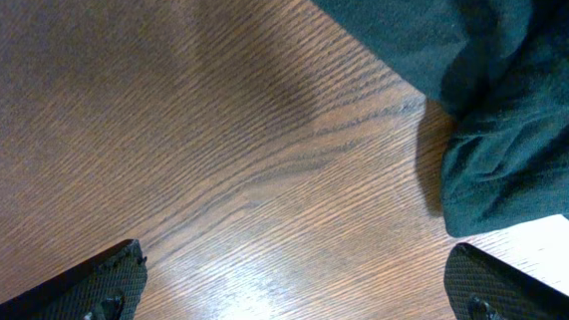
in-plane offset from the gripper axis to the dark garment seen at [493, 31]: right: 2.7 in, up: 2.3 in
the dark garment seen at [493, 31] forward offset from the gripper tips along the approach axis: 1.8 in
